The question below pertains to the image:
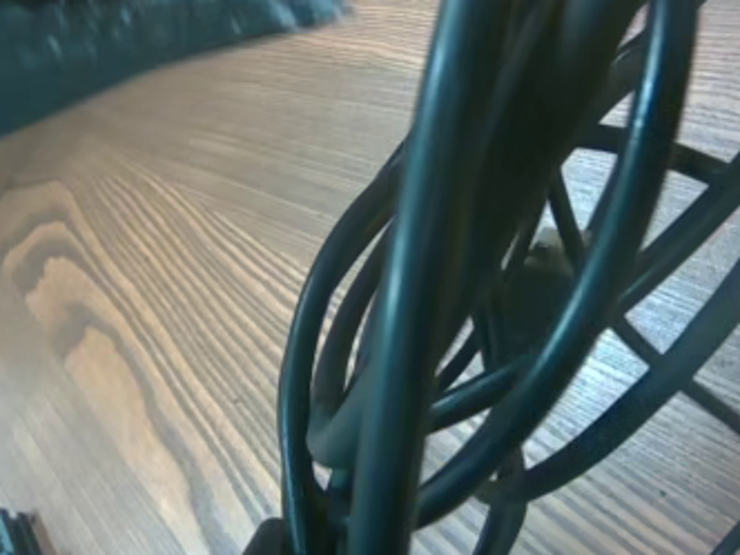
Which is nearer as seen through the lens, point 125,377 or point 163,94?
point 125,377

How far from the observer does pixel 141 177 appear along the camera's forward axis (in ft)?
1.783

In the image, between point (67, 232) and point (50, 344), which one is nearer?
point (50, 344)

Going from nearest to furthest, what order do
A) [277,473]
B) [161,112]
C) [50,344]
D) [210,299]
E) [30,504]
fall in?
[277,473] < [210,299] < [30,504] < [50,344] < [161,112]

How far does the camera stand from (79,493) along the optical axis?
1.394 ft

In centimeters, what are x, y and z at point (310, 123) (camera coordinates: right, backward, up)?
(-3.6, -43.0, 9.1)

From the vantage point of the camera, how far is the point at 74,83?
133 mm

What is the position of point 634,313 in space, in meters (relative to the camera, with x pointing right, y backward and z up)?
(0.091, -0.255, -0.012)

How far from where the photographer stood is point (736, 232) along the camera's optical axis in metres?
0.246

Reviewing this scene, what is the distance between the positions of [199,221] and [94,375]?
0.410ft

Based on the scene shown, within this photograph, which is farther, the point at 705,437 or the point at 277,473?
the point at 277,473

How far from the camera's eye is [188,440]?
0.379 meters

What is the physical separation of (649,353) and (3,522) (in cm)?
39.2

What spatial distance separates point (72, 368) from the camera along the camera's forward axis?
0.492m

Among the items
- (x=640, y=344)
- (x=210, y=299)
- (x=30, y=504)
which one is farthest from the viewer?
(x=30, y=504)

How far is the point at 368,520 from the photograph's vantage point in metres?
0.062

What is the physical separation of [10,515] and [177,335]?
182 mm

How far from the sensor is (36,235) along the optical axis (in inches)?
24.95

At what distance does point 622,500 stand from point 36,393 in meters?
0.427

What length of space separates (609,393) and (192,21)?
187 millimetres

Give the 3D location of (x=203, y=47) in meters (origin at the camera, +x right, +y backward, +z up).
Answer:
(-0.030, -0.129, 0.041)

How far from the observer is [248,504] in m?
0.332

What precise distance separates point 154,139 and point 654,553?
46.3cm
